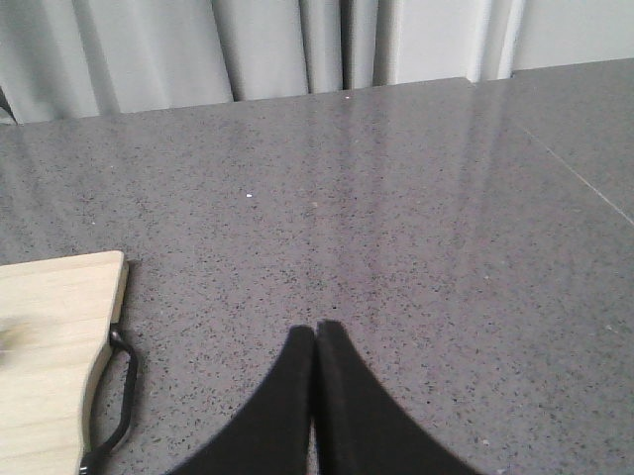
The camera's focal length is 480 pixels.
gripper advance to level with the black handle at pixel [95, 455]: 11.9 centimetres.
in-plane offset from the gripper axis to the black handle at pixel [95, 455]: Left 12.7 centimetres, down 14.9 centimetres.
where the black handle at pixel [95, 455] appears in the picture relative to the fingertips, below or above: Below.
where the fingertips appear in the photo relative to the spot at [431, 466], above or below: Above.
